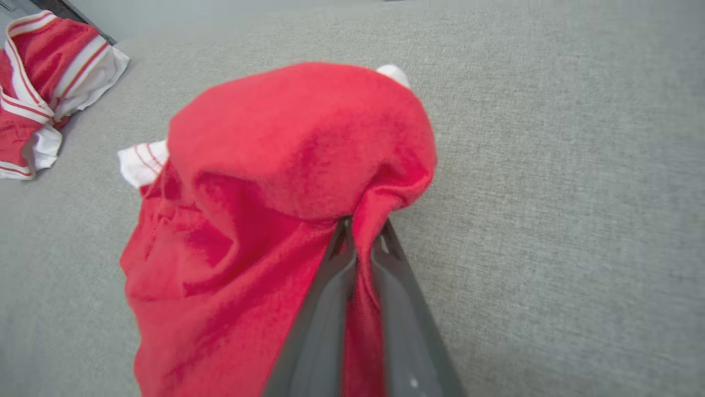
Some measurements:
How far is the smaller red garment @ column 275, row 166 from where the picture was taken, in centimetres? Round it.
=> 8 centimetres
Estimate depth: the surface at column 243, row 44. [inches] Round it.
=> 11 inches
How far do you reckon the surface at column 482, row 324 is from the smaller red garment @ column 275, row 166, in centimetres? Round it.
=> 11 centimetres
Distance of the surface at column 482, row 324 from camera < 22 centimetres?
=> Yep
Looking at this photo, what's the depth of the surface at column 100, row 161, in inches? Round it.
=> 10 inches
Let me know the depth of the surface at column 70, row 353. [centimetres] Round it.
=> 18 centimetres
